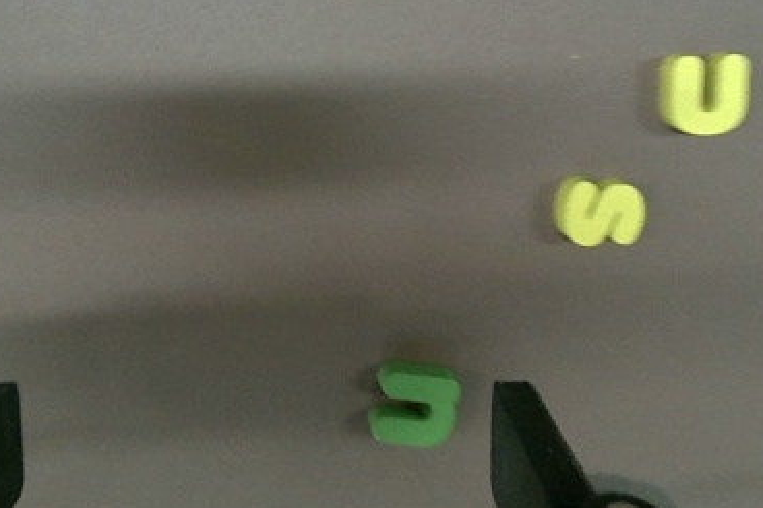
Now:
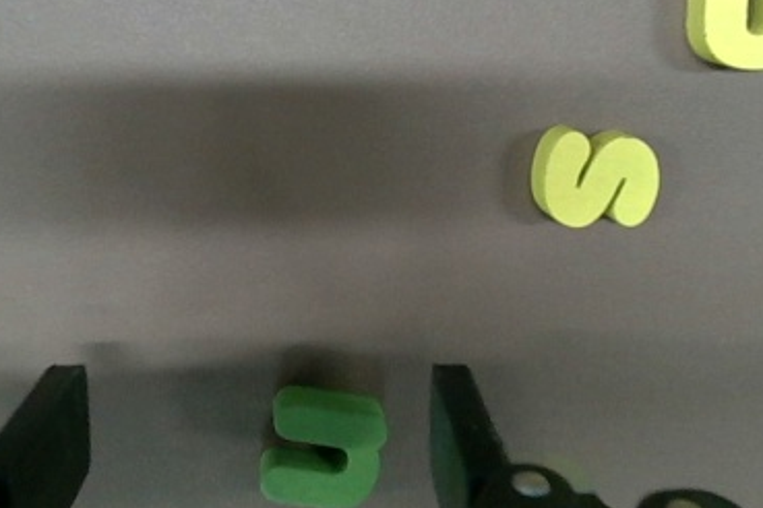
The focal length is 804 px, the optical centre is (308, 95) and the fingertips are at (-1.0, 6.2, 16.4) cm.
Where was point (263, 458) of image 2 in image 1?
[372, 411]
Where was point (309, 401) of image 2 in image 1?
[404, 370]
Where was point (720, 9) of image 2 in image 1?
[682, 94]
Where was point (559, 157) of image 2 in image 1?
[574, 198]
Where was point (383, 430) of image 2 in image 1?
[456, 389]
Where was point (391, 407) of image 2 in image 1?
[461, 373]
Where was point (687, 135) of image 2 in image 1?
[661, 179]
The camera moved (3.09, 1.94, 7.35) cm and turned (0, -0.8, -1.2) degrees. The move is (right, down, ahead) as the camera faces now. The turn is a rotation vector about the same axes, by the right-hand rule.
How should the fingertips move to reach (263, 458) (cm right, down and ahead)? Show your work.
In image 1: (372, 411)
Lens distortion: small
Without the rotation = (372, 411) rotated by (0, 0.8, 1.2) degrees = (377, 413)
Parallax in x = 377 - 263 = 114 px
Pixels from centre = 377 - 308 = 69 px
Depth = (focal length * move right - pixels from centre * move ahead) / parallax = (804 * 3.09 - 69 * 7.35) / 114 = (2484.36 - 507.15) / 114 = 1977.21 / 114 = 17.3 cm
Right of the camera = (x - centre x) * depth / focal length = (263 - 308) * 17.3 / 804 = -1.0 cm
Down from the camera = (y - centre y) * depth / focal length = (458 - 95) * 17.3 / 804 = 7.8 cm
Offset = (right, down, depth) - fingertips = (-1.0, 7.8, 17.3) - (-1.0, 6.2, 16.4) = (0.0, 1.6, 0.9) cm
Between the fingers? maybe
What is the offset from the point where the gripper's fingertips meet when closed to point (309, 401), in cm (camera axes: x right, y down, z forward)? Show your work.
In image 1: (404, 370)
Lens distortion: small
Without the rotation = (404, 370) rotated by (0, 0.8, 1.2) degrees = (410, 373)
Parallax in x = 410 - 309 = 101 px
Pixels from centre = 410 - 308 = 102 px
Depth = (focal length * move right - pixels from centre * move ahead) / parallax = (804 * 3.09 - 102 * 7.35) / 101 = (2484.36 - 749.7) / 101 = 1734.66 / 101 = 17.2 cm
Right of the camera = (x - centre x) * depth / focal length = (309 - 308) * 17.2 / 804 = 0.0 cm
Down from the camera = (y - centre y) * depth / focal length = (401 - 95) * 17.2 / 804 = 6.5 cm
Offset = (right, down, depth) - fingertips = (0.0, 6.5, 17.2) - (-1.0, 6.2, 16.4) = (1.0, 0.3, 0.8) cm
Between the fingers? maybe
